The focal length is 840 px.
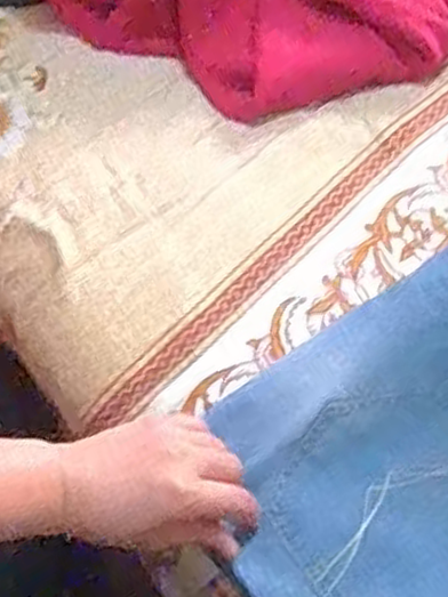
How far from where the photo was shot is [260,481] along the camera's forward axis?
53.3 cm

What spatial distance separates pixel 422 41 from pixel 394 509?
0.381 meters

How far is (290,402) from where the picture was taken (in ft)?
1.805

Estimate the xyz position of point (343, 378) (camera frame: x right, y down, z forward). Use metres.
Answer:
(0.078, 0.052, 0.549)

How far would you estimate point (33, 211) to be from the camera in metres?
0.622

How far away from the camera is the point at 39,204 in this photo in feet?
2.042

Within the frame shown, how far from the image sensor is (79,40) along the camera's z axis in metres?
0.681

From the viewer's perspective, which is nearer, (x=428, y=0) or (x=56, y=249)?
(x=56, y=249)

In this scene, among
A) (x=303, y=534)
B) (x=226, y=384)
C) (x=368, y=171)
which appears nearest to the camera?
(x=303, y=534)

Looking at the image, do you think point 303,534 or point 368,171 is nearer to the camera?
point 303,534

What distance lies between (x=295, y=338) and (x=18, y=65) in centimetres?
31.5

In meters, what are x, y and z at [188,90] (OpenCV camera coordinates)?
(-0.029, -0.166, 0.668)

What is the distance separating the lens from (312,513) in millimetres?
527

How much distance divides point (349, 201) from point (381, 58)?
0.438 ft

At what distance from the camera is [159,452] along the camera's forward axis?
0.480m

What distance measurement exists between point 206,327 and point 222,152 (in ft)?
0.478

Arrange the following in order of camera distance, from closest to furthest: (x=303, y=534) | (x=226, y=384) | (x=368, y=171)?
(x=303, y=534), (x=226, y=384), (x=368, y=171)

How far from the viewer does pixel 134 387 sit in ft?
1.928

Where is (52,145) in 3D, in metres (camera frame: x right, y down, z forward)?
(-0.132, -0.118, 0.645)

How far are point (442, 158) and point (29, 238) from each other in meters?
0.324

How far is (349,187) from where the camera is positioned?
2.094ft

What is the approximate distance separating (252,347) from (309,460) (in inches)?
3.63

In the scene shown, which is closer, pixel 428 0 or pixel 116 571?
pixel 116 571
